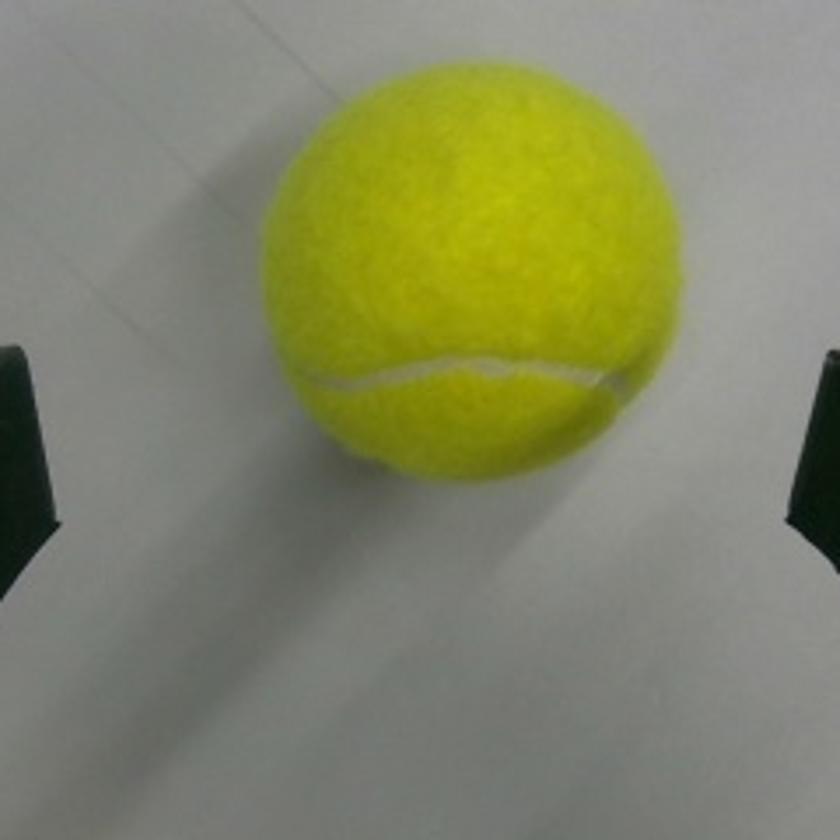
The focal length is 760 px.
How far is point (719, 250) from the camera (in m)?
0.166
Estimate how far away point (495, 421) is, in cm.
10.6
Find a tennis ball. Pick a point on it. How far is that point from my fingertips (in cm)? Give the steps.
Where the fingertips would meet: at (422, 387), depth: about 10.8 cm
Tennis ball: at (467, 260), depth: about 9.6 cm
Ahead = object depth - fingertip depth = 9.6 - 10.8 = -1.2 cm
Right of the fingertips: about 0.5 cm
Down from the fingertips: about -1.6 cm
Distance = sqrt(ahead^2 + right^2 + down^2) = sqrt((-1.2)^2 + 0.5^2 + (-1.6)^2) = 2.1 cm
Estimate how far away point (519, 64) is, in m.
0.158
